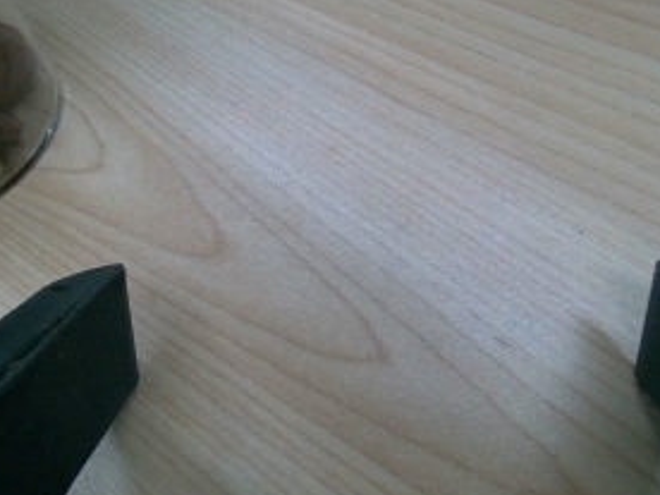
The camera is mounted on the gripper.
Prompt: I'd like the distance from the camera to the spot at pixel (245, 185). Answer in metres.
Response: about 0.115 meters

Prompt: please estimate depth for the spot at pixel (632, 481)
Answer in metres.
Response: about 0.088 meters

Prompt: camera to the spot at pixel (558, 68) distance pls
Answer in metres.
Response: about 0.129 meters

